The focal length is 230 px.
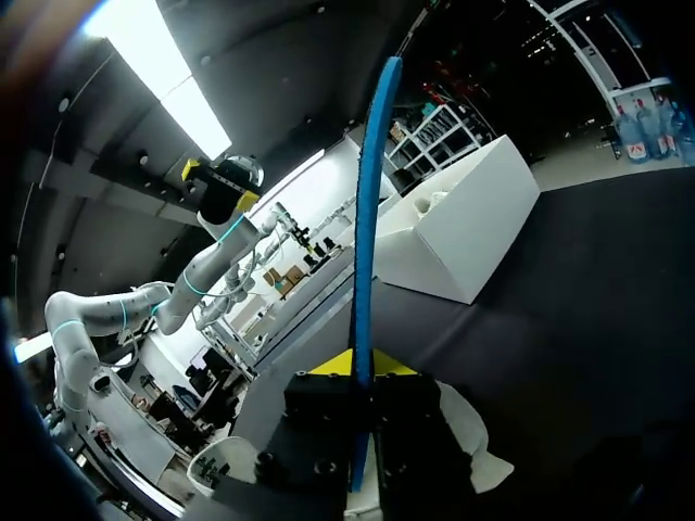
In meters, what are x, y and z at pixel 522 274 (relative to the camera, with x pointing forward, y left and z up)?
(0.254, -0.214, -0.009)

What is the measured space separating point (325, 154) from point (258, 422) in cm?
493.0

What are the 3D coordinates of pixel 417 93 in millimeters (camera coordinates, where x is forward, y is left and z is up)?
(2525, -772, 2499)

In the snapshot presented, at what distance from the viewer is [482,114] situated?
7.733 ft

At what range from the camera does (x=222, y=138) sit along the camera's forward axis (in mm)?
1678

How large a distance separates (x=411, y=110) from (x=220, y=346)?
392.2 cm

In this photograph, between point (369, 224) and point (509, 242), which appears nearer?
point (369, 224)

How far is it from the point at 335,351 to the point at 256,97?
3.748 meters

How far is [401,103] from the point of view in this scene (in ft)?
9.075

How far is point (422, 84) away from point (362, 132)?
235.8cm

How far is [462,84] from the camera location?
86.18 inches

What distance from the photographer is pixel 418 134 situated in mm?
3272

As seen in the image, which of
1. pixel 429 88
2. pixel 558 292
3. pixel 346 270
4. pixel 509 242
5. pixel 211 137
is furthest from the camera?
pixel 429 88

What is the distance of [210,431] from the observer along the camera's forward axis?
2678 millimetres

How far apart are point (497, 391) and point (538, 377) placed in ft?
0.135

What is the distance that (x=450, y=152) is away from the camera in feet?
11.683

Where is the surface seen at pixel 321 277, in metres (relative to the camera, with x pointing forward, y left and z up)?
(1.838, 0.342, -0.083)

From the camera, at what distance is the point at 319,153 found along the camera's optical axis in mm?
4344

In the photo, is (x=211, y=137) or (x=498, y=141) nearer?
(x=498, y=141)

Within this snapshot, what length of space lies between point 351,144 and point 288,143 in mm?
1385

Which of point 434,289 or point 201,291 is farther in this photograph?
point 201,291

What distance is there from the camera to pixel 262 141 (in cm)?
369.9

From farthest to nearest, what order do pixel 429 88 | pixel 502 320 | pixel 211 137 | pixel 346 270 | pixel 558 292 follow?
pixel 429 88
pixel 211 137
pixel 346 270
pixel 502 320
pixel 558 292
